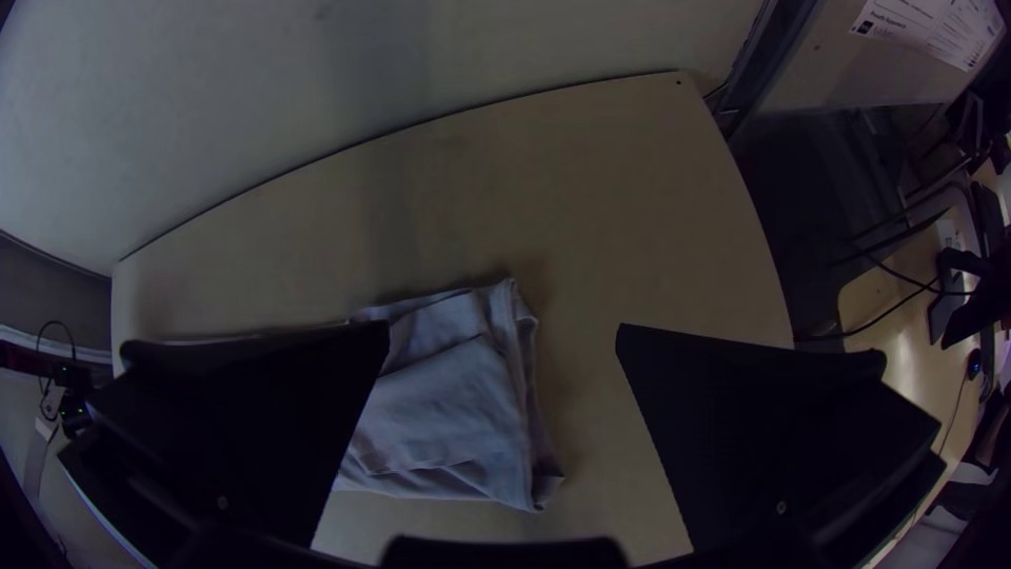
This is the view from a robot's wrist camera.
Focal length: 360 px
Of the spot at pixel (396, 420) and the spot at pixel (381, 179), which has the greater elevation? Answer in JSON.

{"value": "spot at pixel (396, 420)"}

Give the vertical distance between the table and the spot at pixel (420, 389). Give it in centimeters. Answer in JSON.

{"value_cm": 2.7}

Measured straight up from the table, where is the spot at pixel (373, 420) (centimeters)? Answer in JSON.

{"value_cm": 2.2}

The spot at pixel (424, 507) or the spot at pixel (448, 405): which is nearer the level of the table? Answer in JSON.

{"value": "spot at pixel (424, 507)"}

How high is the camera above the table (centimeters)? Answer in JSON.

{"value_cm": 34.2}

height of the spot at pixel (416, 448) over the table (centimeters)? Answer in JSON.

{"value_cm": 1.7}

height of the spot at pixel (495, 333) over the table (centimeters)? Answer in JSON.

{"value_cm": 1.5}

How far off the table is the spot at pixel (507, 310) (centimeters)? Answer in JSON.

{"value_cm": 2.1}

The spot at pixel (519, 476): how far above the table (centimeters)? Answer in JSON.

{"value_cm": 1.6}

